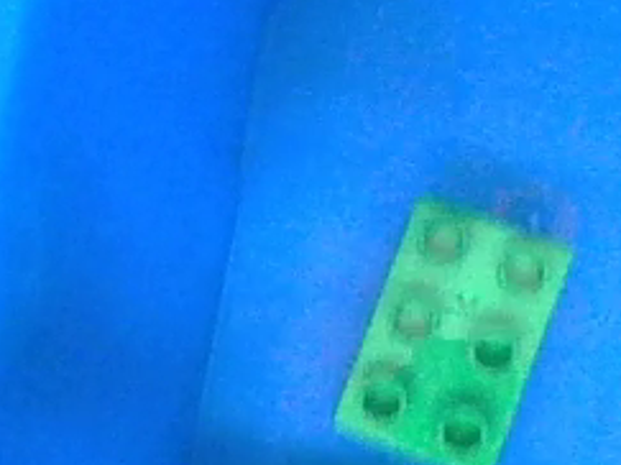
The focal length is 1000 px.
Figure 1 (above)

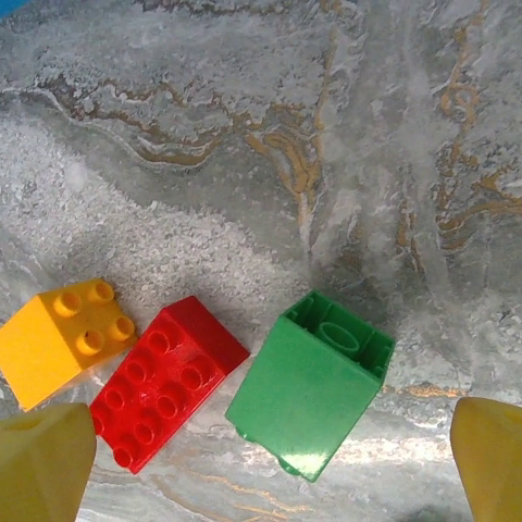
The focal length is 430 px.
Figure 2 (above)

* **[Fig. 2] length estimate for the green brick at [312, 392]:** 2 inches
